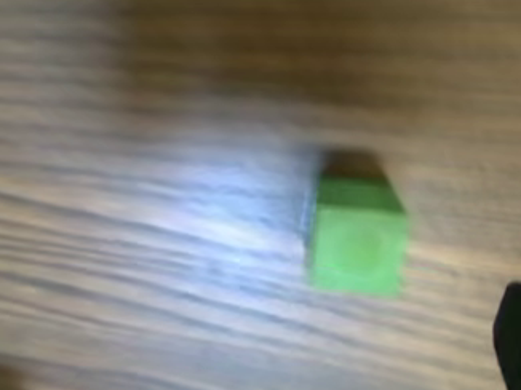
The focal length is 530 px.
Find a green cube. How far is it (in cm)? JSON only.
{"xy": [357, 235], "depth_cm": 15.4}
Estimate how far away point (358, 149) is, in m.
0.174
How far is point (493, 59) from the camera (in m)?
0.165
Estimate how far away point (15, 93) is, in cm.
18.2
